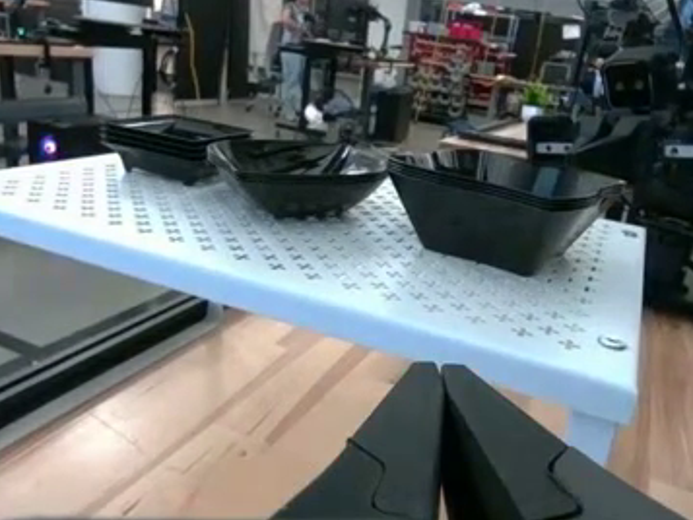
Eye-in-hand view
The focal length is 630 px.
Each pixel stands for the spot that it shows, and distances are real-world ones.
The point at (200, 486) lies at a distance from the point at (503, 266) of about 7.9 in.
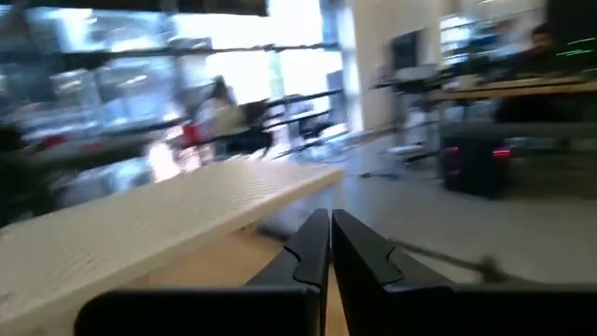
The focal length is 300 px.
The point at (572, 39) lies at a distance from the point at (352, 151) of about 109.2 in.
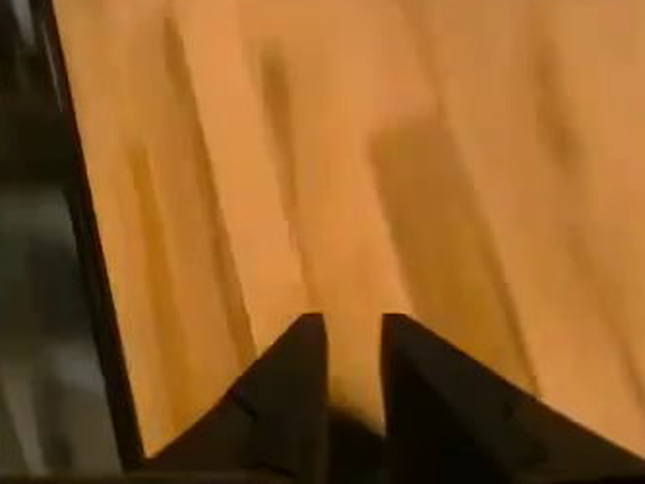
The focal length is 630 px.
The point at (184, 74) lies at a distance from the point at (432, 105) of about 5.8 in.
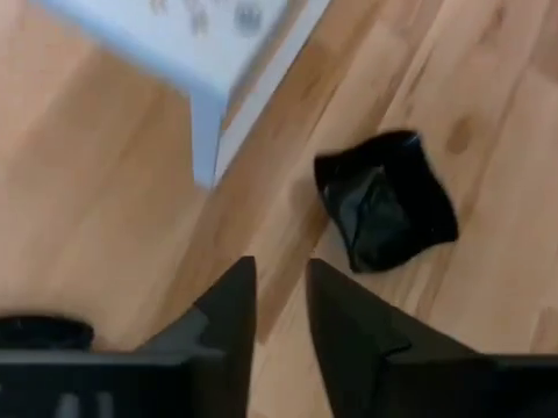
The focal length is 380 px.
The point at (347, 323) lies at a distance from the point at (181, 87) of about 4.1 in.
